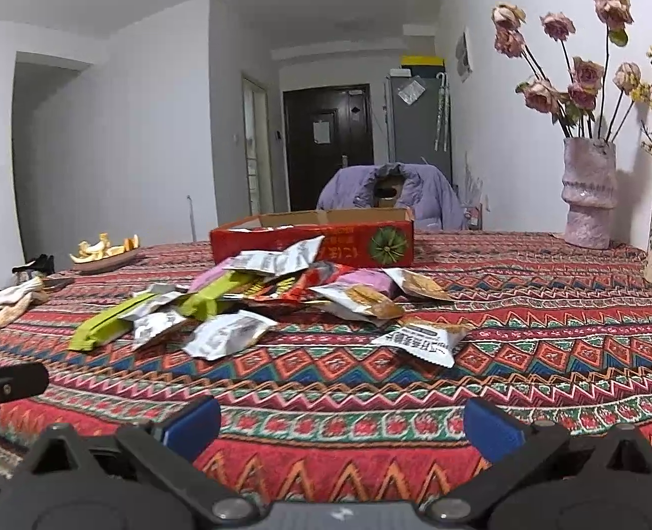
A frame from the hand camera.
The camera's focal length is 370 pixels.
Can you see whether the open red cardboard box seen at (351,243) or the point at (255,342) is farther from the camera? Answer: The open red cardboard box seen at (351,243) sits farther back.
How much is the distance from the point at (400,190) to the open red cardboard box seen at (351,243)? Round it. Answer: Just about 0.99 metres.
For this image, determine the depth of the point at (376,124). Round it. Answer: The point at (376,124) sits about 4.74 metres away.
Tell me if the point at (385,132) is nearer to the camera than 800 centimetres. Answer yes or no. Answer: Yes
